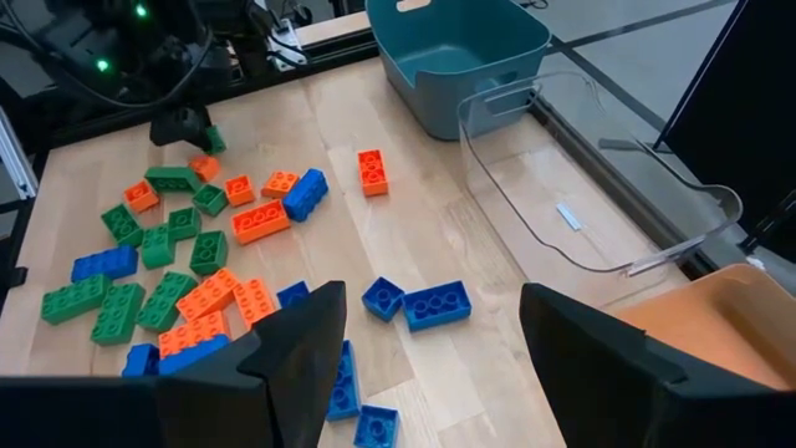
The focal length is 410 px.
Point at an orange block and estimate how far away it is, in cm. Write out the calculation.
Position in the image: (261, 222)
Opposite edges: (234, 231), (285, 212)
Span in the image = sqrt((285 - 234)**2 + (231 - 212)**2) = 54 px
True span ~ 6.4 cm
Distance = focal length * true span / span in the image = 410 * 6.4 / 54 = 48.6 cm
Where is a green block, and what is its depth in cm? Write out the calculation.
Position in the image: (115, 325)
Opposite edges: (108, 344), (127, 283)
Span in the image = sqrt((127 - 108)**2 + (344 - 283)**2) = 64 px
True span ~ 6.6 cm
Distance = focal length * true span / span in the image = 410 * 6.6 / 64 = 42.3 cm
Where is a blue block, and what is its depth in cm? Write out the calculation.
Position in the image: (438, 305)
Opposite edges: (406, 314), (467, 298)
Span in the image = sqrt((467 - 406)**2 + (314 - 298)**2) = 63 px
True span ~ 6.4 cm
Distance = focal length * true span / span in the image = 410 * 6.4 / 63 = 41.7 cm
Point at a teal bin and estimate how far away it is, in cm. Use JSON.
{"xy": [460, 45], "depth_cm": 71.1}
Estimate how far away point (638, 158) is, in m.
0.471
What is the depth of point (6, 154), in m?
0.571
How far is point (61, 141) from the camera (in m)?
0.649
